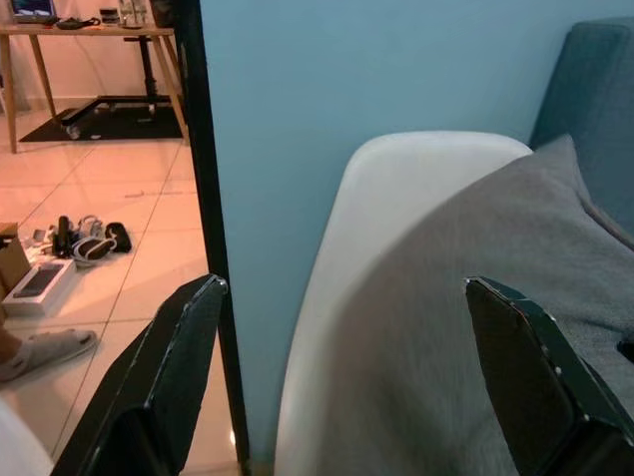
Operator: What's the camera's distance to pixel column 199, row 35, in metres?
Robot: 0.393 metres
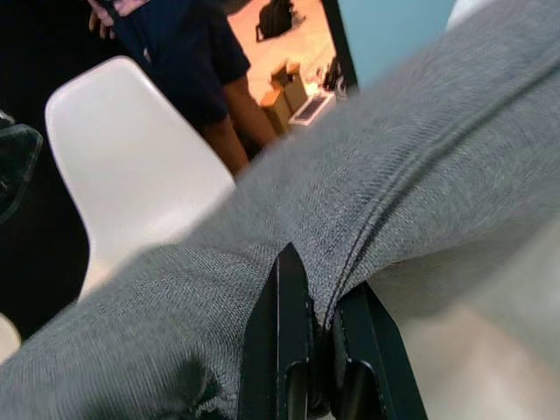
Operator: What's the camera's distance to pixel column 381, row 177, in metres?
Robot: 0.081 metres
